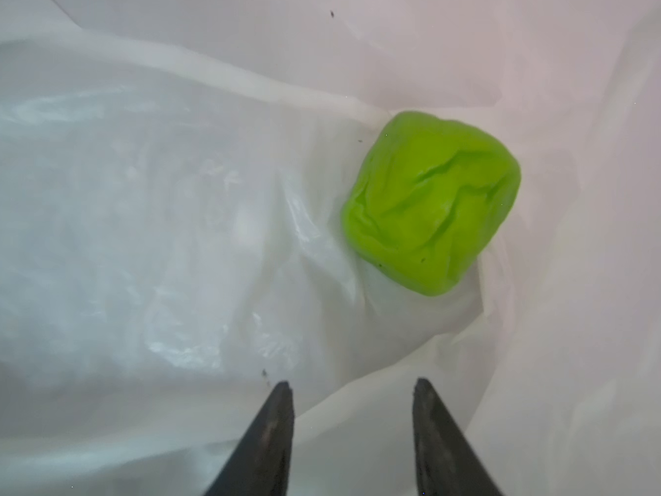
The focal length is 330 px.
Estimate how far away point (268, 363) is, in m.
0.15
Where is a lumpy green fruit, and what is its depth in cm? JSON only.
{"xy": [431, 200], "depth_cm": 13.4}
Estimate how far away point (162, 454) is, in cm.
12.7
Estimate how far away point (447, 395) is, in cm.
17.6
